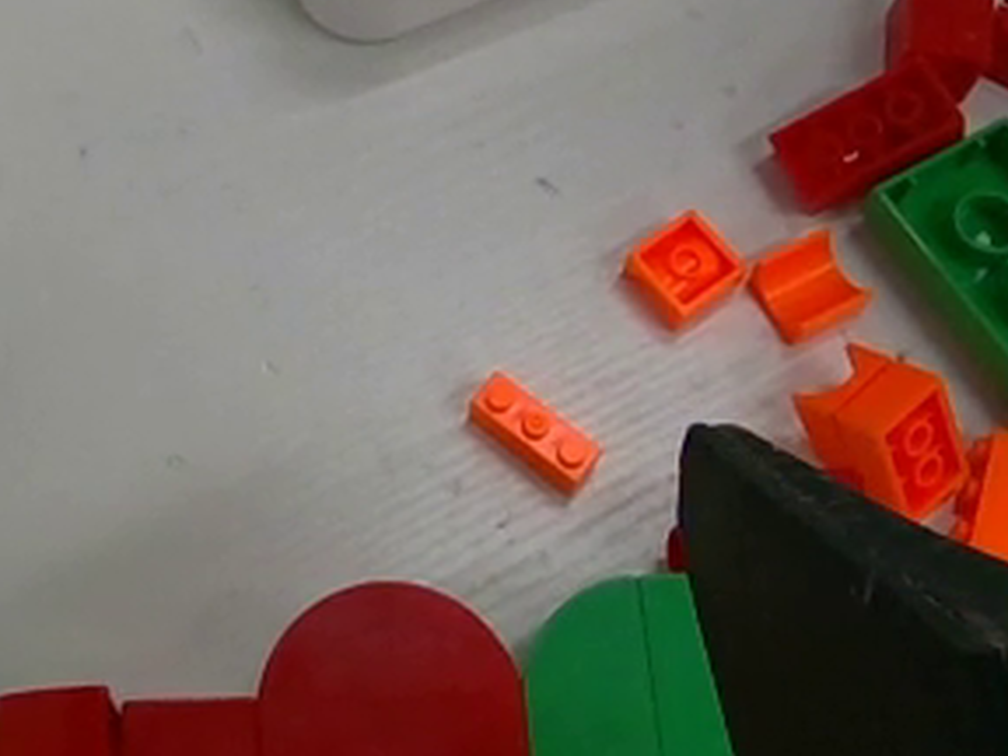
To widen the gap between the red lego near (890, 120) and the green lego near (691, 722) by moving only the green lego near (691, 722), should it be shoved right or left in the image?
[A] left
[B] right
[A]
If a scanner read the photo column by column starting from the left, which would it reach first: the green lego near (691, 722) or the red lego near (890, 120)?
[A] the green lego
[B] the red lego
[A]
